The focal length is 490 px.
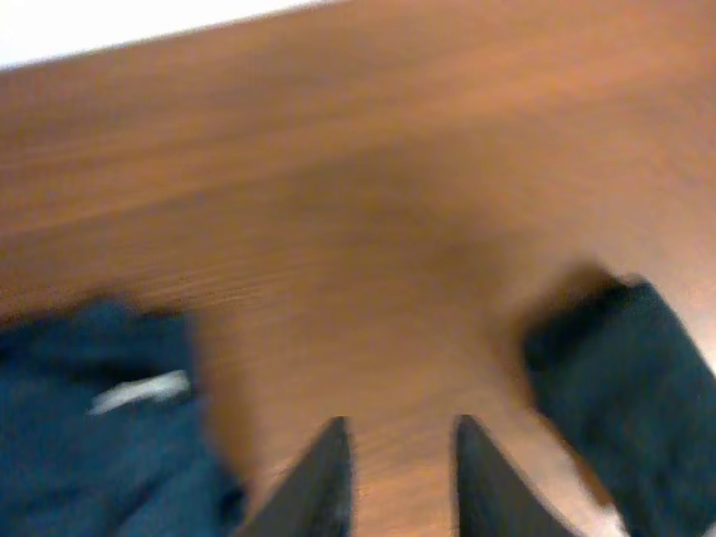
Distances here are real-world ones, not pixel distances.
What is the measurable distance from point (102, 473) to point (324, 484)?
0.386 m

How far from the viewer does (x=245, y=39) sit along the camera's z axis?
0.450 metres

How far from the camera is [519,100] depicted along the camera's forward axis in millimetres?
435

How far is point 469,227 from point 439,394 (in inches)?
5.84

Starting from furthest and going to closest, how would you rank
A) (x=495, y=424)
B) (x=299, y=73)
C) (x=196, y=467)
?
(x=299, y=73) > (x=495, y=424) > (x=196, y=467)

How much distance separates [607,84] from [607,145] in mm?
60

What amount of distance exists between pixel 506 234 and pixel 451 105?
0.129 metres

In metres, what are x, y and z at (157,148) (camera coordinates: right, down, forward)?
(-0.174, -0.105, 0.442)

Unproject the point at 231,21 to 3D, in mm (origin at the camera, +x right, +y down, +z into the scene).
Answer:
(-114, -225, 453)

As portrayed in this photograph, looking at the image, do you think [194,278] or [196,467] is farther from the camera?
[194,278]

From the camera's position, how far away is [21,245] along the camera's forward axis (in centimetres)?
43.7

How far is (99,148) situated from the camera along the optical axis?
17.48 inches

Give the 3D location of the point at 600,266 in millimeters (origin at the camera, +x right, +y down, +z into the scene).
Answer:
(219, -2, 417)

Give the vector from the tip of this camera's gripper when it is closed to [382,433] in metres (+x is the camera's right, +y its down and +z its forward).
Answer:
(0.012, 0.105, 0.314)

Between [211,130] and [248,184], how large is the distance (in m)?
0.059

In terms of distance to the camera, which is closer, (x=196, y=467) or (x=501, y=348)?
(x=196, y=467)

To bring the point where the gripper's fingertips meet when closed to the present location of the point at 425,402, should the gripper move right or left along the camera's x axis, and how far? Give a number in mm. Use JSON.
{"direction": "right", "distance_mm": 50}

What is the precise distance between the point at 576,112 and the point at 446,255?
18.4 centimetres

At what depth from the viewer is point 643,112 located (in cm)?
43.0

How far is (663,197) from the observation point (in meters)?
0.421

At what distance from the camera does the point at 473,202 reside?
427mm

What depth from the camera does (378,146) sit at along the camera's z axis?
17.14 inches

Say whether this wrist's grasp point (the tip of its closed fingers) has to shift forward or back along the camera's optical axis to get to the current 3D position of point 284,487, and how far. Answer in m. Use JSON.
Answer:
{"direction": "back", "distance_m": 0.027}

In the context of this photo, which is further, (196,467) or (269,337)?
(269,337)

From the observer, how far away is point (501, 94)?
0.437 m

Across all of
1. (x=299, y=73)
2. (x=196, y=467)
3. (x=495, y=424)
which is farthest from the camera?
(x=299, y=73)

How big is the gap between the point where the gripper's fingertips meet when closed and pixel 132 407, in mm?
322
